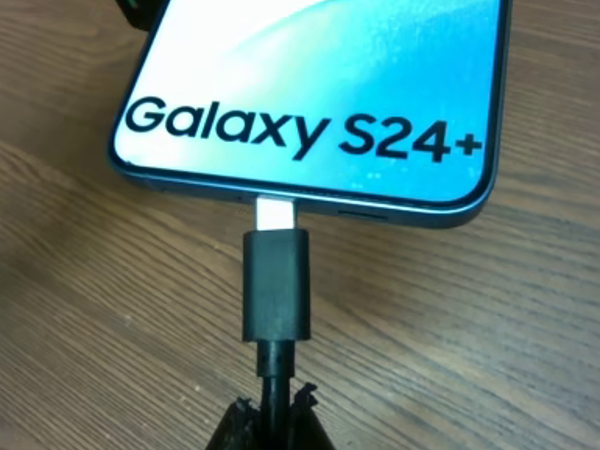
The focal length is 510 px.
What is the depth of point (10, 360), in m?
0.34
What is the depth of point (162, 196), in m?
0.35
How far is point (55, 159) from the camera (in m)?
0.39
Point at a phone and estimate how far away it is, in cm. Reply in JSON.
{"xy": [314, 97], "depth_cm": 9.8}
